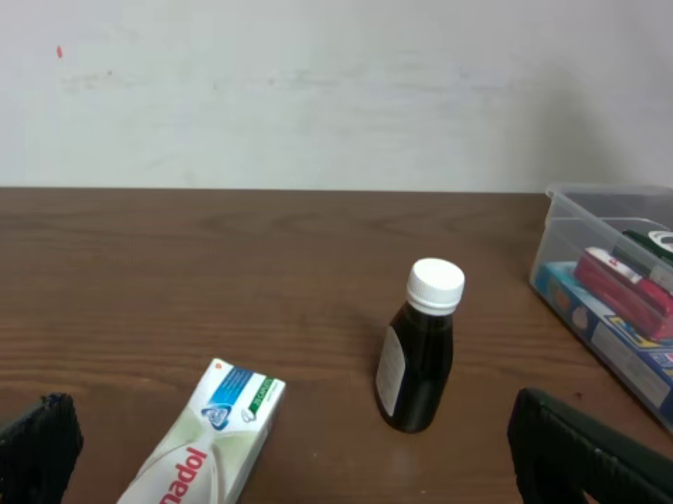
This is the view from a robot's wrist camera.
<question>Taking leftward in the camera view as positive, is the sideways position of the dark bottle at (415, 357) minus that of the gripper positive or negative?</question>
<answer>negative</answer>
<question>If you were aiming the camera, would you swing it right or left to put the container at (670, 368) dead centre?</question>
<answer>right</answer>
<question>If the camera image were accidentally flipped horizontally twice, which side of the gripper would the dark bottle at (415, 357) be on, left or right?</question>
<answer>right</answer>
